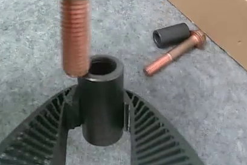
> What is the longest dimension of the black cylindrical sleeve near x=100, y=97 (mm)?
41 mm.
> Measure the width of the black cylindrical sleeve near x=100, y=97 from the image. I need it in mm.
19 mm.
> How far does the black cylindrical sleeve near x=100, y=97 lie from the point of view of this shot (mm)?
111 mm.
